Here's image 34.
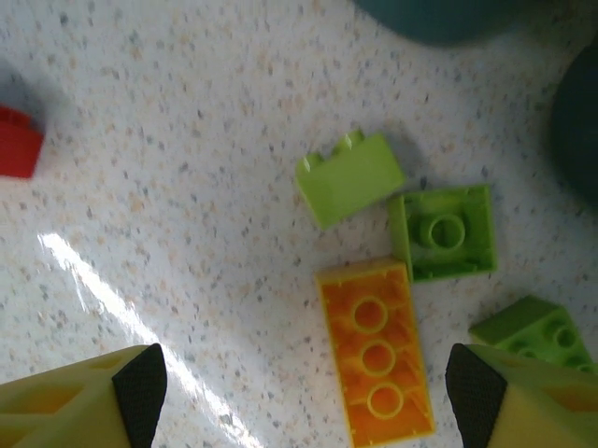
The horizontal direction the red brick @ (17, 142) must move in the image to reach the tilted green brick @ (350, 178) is right.
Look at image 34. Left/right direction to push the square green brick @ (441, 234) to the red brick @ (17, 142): left.
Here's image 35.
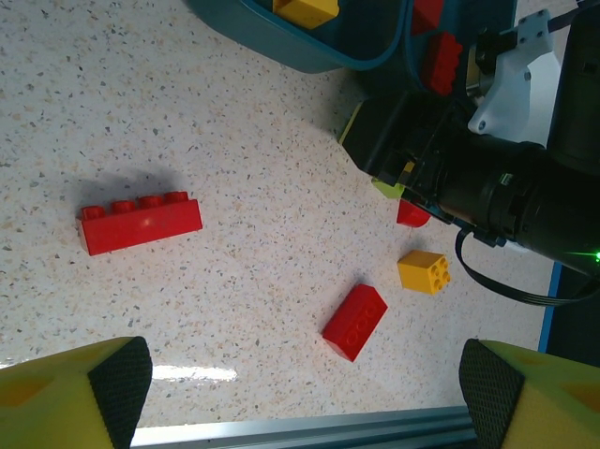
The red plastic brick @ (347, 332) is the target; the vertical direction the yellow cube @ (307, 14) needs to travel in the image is down.
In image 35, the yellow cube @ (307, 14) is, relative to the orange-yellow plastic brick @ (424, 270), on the left.
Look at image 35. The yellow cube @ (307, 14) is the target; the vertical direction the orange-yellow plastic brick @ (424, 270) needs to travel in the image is up.
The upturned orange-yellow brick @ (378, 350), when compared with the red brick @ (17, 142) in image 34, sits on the right.
